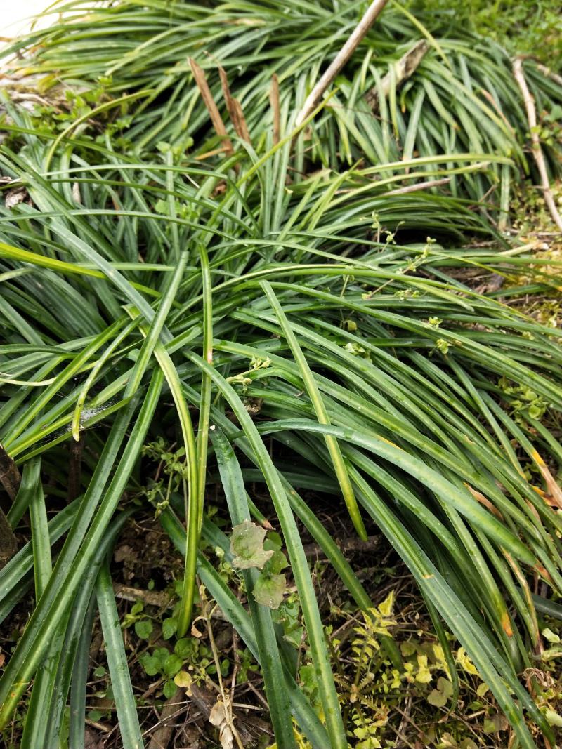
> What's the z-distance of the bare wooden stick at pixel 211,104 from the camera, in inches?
It's 35.3 in away.
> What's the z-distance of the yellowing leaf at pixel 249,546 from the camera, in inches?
It's 19.7 in away.
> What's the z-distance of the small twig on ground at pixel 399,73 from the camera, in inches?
It's 39.1 in away.
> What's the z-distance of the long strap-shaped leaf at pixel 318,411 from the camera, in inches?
It's 21.7 in away.
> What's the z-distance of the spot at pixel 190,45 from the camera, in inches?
It's 39.9 in away.
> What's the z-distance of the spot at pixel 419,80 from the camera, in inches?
It's 40.7 in away.
